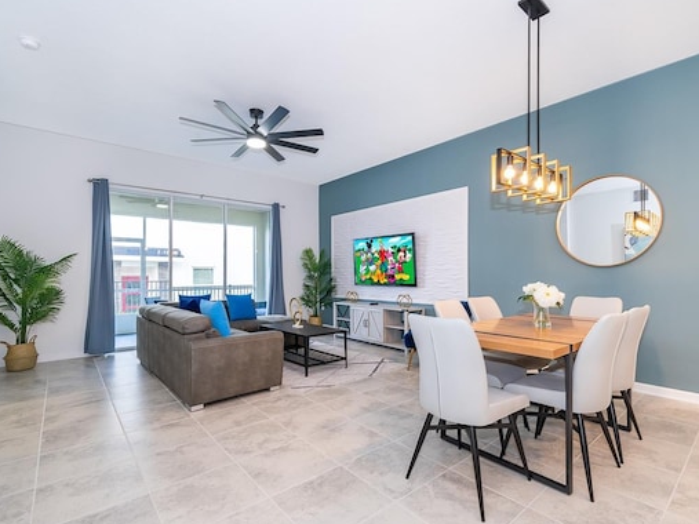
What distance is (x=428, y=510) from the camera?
1.68 meters

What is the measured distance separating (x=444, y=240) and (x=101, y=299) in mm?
4691

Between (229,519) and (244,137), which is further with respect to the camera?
(244,137)

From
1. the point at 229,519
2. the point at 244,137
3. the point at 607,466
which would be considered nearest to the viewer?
the point at 229,519

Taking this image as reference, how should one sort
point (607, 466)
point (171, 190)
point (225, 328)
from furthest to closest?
1. point (171, 190)
2. point (225, 328)
3. point (607, 466)

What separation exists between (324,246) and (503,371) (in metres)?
5.25

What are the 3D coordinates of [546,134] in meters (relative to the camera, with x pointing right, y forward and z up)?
(2.17, 3.90, 1.39)

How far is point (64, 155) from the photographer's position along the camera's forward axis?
5022 mm

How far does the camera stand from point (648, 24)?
2602 millimetres

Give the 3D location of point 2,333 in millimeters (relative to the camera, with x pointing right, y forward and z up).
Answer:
(-4141, 4541, -862)

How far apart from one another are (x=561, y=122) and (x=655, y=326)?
7.33 ft

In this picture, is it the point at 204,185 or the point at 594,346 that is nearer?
the point at 594,346

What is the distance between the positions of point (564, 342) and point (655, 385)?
2.24 meters

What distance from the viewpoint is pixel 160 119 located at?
14.6 feet

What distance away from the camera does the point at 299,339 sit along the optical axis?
17.7ft

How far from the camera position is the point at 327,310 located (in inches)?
277

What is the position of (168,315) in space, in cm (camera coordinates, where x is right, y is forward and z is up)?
(-167, 346, -50)

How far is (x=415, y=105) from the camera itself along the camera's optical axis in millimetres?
3961

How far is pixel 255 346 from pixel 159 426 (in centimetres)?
94

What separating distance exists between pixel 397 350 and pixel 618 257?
294cm

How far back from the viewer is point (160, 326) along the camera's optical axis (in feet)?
12.1

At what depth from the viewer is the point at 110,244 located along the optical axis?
515 centimetres

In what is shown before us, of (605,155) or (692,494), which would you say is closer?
(692,494)
